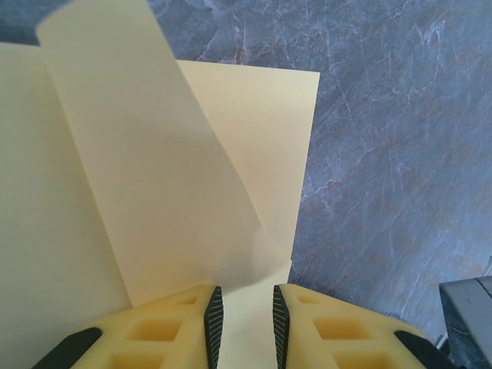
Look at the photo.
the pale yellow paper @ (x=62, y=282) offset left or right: 39 millimeters left
